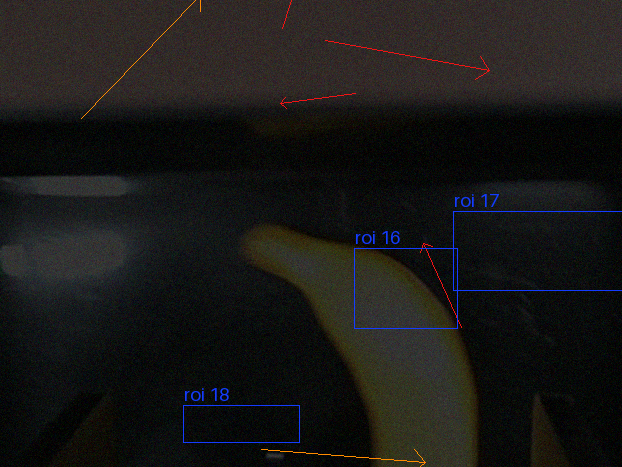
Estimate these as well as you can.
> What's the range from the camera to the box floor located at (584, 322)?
26.4 centimeters.
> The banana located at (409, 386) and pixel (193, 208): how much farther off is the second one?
4.0 centimeters.
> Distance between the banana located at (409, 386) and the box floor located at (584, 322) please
7.8 centimeters.
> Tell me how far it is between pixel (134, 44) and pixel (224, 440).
15.5 centimeters.
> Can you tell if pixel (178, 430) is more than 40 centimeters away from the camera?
No.
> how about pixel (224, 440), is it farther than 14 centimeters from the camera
Yes.
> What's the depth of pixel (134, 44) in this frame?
27.9 centimeters.
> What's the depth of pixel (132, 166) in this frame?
26.4 centimeters.
